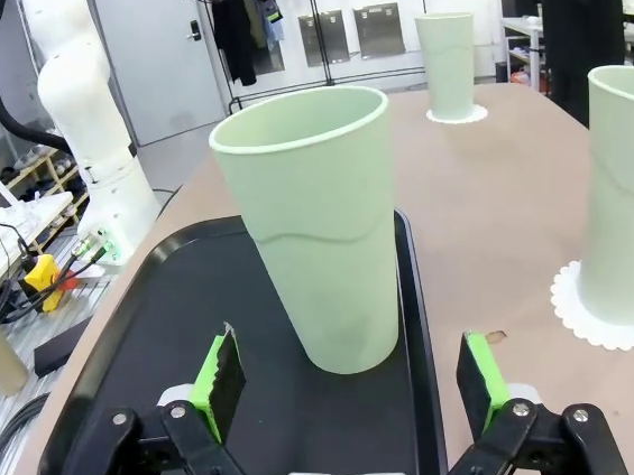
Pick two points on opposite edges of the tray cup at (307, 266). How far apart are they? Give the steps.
Actual span: about 16.4 cm
Endpoints: (296, 93), (314, 363)
Span in pixels = sqrt((314 - 296)^2 + (363 - 93)^2) = 271 px
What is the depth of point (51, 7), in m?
0.436
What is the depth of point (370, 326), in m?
0.225
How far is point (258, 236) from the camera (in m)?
0.192
